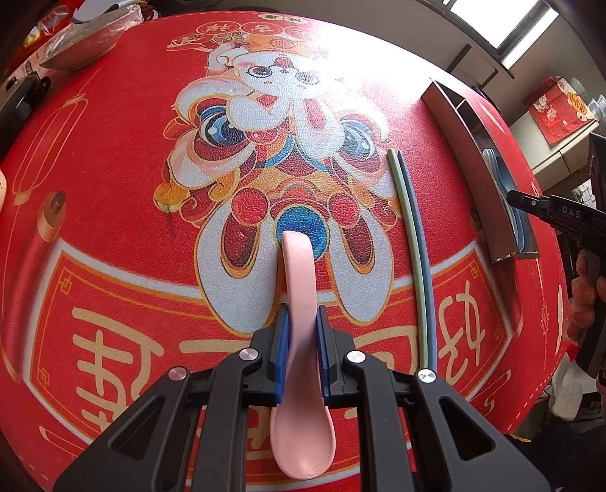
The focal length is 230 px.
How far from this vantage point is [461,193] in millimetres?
212

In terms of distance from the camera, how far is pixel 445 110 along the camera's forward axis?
228 mm

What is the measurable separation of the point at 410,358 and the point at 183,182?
19.8 centimetres

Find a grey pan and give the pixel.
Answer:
(83, 41)

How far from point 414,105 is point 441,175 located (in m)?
0.130

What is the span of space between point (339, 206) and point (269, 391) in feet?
0.422

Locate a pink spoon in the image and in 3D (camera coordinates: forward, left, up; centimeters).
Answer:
(301, 287), at (11.9, 0.0, -1.8)

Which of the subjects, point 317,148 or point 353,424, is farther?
point 317,148

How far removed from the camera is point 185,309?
0.117m

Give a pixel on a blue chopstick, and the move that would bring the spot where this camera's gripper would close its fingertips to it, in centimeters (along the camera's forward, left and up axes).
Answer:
[412, 242], offset (3.3, -8.5, 4.2)

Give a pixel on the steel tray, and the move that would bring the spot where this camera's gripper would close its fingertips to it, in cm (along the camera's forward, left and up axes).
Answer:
(474, 151), offset (6.9, -20.4, 15.2)

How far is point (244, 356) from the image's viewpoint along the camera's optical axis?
7.8 cm

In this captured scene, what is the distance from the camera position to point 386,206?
0.568 ft

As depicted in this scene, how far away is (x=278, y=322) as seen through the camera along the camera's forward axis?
0.341 feet

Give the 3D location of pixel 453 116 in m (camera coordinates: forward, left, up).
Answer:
(0.218, -0.199, 0.177)

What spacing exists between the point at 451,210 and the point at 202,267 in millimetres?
225

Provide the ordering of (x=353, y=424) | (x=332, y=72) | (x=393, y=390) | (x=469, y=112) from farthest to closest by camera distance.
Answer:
(x=469, y=112)
(x=332, y=72)
(x=353, y=424)
(x=393, y=390)

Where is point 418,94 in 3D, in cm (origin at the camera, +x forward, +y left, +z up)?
(27.2, -18.6, 25.0)

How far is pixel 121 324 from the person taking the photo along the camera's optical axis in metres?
0.102

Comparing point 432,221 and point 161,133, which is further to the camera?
point 432,221

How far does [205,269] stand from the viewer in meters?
0.127
